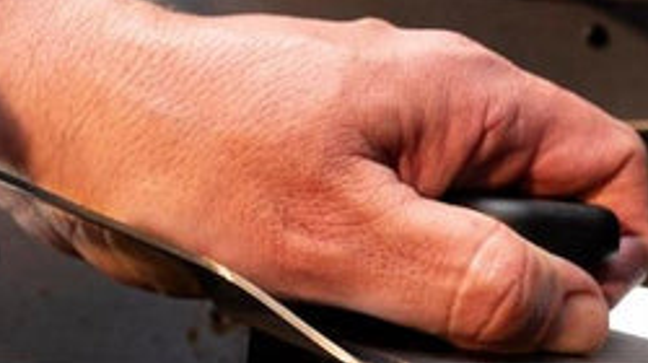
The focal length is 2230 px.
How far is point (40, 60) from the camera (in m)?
0.56
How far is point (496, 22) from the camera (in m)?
0.67
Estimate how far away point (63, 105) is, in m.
0.56
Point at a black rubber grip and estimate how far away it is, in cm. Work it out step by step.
Position in the image: (553, 224)
Opposite edges: (449, 198), (618, 245)
Apparent size = √((618 - 449)² + (245 - 198)²) = 175 px
True size ≈ 4.1 cm
Depth = focal length · true size / apparent size = 2230 · 4.1 / 175 = 52.2 cm
